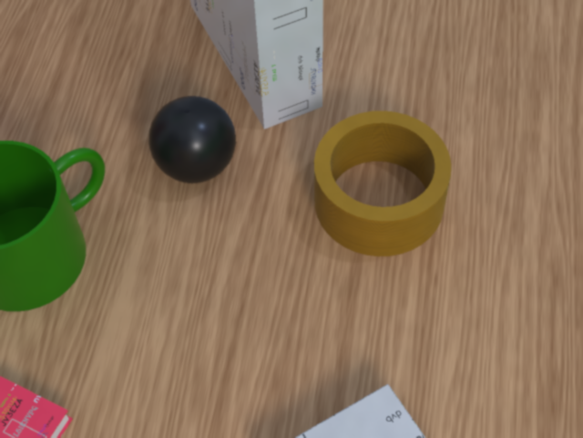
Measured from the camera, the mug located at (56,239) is 0.65 metres away.
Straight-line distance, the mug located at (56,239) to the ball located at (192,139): 0.12 metres.
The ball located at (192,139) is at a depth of 0.69 metres.
